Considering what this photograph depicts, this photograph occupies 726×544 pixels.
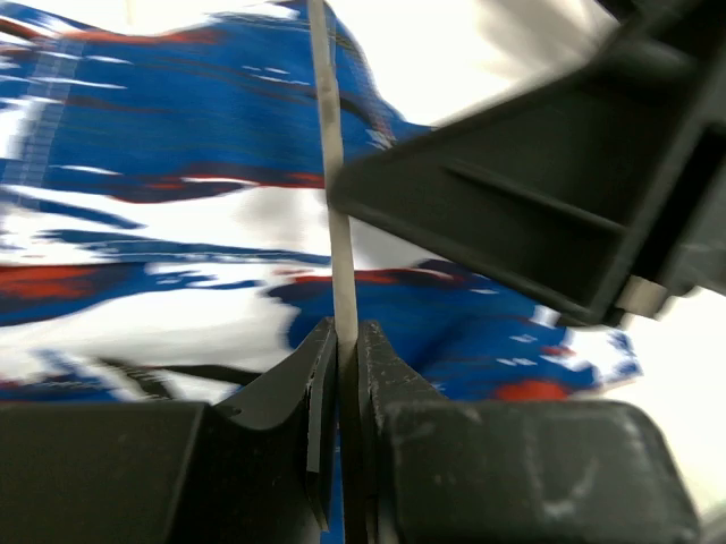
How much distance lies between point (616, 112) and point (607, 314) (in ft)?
0.18

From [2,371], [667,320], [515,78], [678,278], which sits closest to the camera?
[678,278]

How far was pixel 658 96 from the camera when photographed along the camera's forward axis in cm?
11.0

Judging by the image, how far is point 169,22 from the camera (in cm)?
28.9

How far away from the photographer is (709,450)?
35.2 cm

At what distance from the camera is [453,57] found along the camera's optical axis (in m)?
0.42

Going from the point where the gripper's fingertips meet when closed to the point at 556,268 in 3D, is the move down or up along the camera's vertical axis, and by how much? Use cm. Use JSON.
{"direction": "up", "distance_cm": 1.9}

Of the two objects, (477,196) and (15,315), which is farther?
(15,315)

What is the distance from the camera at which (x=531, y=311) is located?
11.57 inches

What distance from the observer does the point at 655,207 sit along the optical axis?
0.10 meters

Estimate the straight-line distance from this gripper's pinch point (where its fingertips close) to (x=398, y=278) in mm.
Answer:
119

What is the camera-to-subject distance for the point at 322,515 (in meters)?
0.09

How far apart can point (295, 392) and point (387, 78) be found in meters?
0.34

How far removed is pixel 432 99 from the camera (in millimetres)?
383

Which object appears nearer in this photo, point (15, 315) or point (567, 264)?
point (567, 264)

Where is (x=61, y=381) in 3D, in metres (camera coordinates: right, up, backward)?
(-0.123, -0.042, -0.178)

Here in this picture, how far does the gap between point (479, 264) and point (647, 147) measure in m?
0.05

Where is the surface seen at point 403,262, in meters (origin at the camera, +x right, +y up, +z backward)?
(0.023, 0.010, -0.270)

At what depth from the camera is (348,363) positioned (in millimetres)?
125

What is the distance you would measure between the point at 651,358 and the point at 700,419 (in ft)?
0.20

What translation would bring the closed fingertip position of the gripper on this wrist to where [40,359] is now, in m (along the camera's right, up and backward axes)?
(-0.124, -0.016, -0.025)

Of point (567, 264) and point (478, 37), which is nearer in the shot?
point (567, 264)

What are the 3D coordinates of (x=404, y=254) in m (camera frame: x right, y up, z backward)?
(0.023, 0.015, -0.272)

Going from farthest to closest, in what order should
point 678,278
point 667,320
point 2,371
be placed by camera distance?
point 667,320 → point 2,371 → point 678,278

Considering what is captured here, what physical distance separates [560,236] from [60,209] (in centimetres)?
20.5

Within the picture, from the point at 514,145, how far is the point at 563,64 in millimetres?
474

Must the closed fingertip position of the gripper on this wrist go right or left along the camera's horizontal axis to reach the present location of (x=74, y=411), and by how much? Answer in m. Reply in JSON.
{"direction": "left", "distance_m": 0.017}
